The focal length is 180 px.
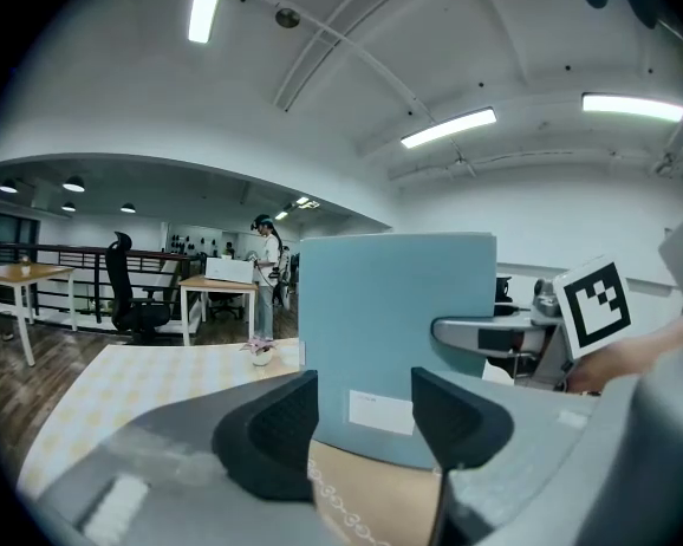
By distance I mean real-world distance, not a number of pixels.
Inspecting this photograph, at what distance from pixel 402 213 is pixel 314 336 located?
12.699 feet

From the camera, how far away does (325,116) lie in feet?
7.739

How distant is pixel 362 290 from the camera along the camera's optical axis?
201mm

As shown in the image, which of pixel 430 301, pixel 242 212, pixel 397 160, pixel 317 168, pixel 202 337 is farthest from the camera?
pixel 242 212

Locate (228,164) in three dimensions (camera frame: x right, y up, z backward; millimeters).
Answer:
(-1469, 1384, -1949)

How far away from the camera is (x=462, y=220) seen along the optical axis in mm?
2558

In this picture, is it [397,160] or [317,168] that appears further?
[397,160]

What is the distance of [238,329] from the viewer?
7.905 feet

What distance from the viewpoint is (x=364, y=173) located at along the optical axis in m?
3.115

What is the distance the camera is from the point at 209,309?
9.423ft

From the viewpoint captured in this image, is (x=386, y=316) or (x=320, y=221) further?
(x=320, y=221)

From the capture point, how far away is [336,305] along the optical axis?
21.4 centimetres

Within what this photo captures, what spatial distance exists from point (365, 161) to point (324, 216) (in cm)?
310.1

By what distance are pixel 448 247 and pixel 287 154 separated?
2.933 m

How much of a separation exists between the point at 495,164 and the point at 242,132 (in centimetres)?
377.7

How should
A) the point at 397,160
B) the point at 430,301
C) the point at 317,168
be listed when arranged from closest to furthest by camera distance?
1. the point at 430,301
2. the point at 317,168
3. the point at 397,160

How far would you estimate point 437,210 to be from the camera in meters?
2.935

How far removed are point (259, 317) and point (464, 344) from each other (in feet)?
8.168

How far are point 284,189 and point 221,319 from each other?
7.507 feet

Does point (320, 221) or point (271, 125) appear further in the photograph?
point (320, 221)

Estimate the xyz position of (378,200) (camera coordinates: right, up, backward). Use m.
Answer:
(0.716, 1.451, -3.357)

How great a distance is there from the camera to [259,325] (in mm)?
2267

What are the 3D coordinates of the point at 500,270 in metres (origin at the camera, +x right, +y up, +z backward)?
(2.361, 0.069, -2.074)
